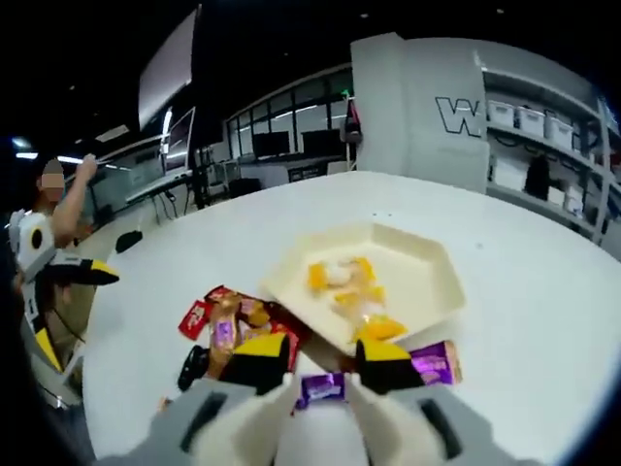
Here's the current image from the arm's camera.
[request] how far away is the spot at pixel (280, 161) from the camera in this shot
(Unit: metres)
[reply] 2.150 m.
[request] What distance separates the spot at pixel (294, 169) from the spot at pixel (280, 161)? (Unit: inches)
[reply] 8.7 in.
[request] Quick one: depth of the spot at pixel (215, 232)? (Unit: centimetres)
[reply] 40.1 cm.
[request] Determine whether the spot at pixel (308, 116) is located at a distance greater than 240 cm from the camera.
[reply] Yes.
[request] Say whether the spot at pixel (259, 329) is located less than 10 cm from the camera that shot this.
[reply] No.
